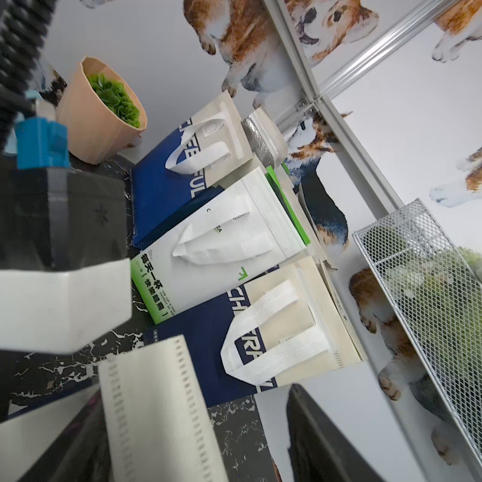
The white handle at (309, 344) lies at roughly 29.2 cm from the camera.
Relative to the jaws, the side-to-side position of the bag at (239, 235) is 4.7 cm to the right.
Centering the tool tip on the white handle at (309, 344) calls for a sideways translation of 11.3 cm to the right.
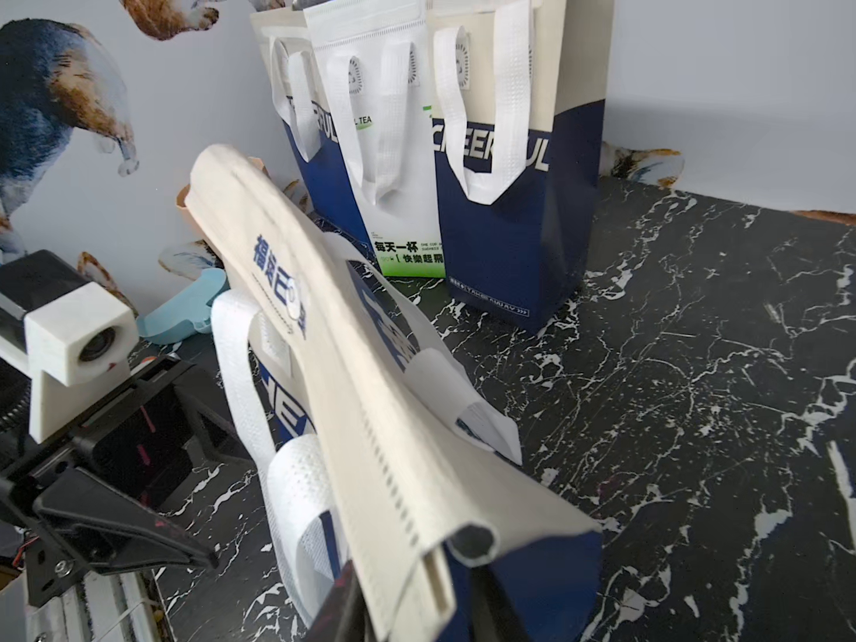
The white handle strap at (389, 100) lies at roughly 35.8 cm from the camera.
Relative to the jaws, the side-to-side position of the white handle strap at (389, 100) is 3.0 cm to the left.
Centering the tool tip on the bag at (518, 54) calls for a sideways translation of 6.3 cm to the right.
